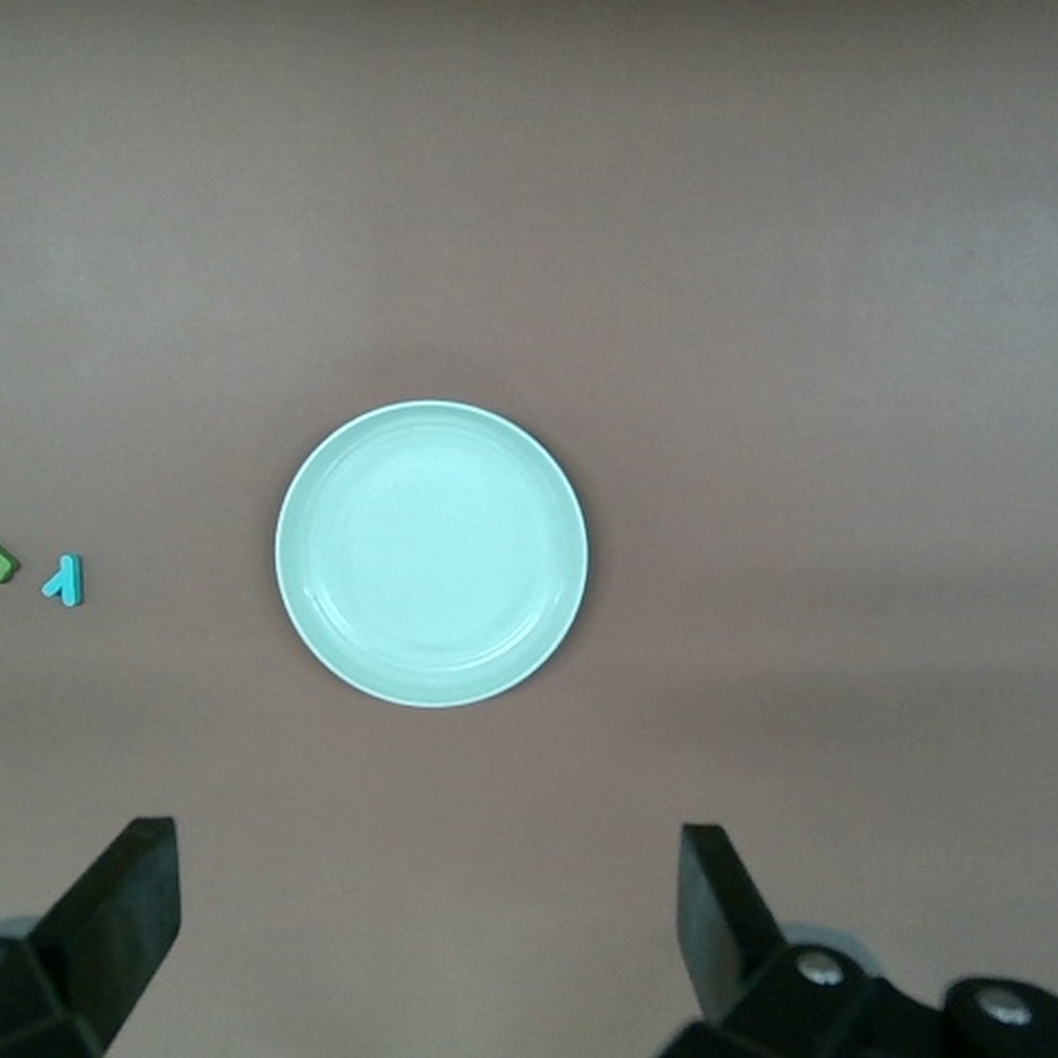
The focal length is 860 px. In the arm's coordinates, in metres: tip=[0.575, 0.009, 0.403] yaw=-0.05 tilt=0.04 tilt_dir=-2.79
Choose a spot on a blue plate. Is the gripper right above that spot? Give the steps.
Blue plate: at (430, 530)
Spot straight below the gripper: (494, 543)
Gap right in the image ~ -0.040 m
Gap up in the image ~ 0.009 m
Image right, in the arm's axes = (cos(yaw), sin(yaw)) = (cos(-0.05), sin(-0.05)) = (0.999, -0.050)
Image up, in the arm's axes = (-sin(yaw), cos(yaw)) = (0.050, 0.999)
Move = gap right * image right + gap up * image up = -0.040 * (0.999, -0.050) + 0.009 * (0.050, 0.999) = (-0.040, 0.011) m
Target = tip + move = (0.575, 0.009) + (-0.040, 0.011) = (0.535, 0.020) m
Distance to move = sqrt((-0.040)**2 + 0.011**2) = 0.041 m
Lined up (within 0.02 m)? 0.041 >= 0.02, so no
